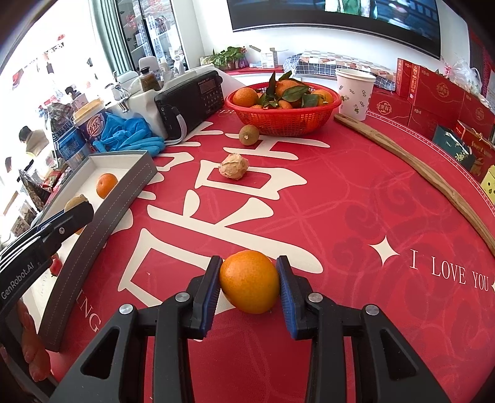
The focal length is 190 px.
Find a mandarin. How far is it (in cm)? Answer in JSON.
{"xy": [250, 281], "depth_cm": 9.3}
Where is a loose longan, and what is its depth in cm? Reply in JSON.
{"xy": [248, 134], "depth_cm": 22.2}
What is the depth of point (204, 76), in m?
0.280
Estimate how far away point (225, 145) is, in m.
0.250
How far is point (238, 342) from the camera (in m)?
0.101
